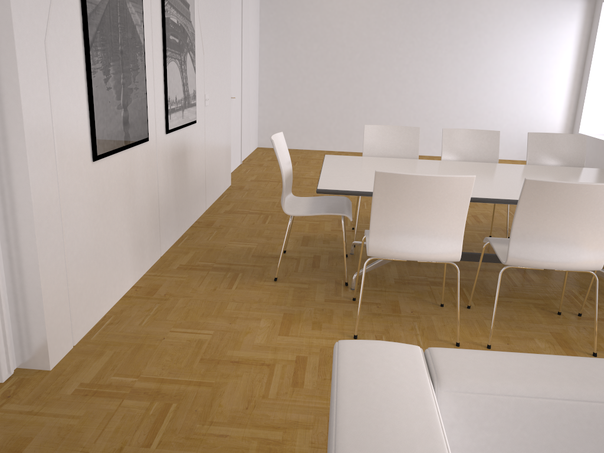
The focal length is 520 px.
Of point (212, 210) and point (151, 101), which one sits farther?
point (212, 210)

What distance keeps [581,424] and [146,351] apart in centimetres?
212

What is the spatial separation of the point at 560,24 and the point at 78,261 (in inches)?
321

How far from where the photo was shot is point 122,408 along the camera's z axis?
7.13ft

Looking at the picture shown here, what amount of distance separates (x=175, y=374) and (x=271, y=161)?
218 inches

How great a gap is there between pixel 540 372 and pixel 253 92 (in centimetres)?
777

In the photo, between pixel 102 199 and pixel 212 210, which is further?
pixel 212 210

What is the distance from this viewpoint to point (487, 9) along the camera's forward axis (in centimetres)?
814

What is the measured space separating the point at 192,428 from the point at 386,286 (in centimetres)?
176

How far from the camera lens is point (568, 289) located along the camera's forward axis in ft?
11.6

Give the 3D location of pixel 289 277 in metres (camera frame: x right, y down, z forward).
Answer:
(-0.08, 0.42, 3.57)

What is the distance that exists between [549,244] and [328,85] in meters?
6.52

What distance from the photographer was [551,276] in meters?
3.77

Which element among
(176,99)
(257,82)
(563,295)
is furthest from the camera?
(257,82)

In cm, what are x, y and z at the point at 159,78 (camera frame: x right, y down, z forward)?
(-98, -94, 360)

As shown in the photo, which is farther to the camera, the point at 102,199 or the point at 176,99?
the point at 176,99

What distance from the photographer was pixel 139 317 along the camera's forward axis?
2.94 meters

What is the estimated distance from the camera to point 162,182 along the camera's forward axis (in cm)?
379

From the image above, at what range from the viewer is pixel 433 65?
8.42 m

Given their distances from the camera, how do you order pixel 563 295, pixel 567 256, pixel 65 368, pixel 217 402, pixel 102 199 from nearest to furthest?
pixel 217 402
pixel 65 368
pixel 567 256
pixel 102 199
pixel 563 295

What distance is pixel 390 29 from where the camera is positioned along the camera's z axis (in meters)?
8.33

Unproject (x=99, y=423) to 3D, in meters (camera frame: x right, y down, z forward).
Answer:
(-0.80, 0.83, 2.08)

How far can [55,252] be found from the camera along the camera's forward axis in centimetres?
240
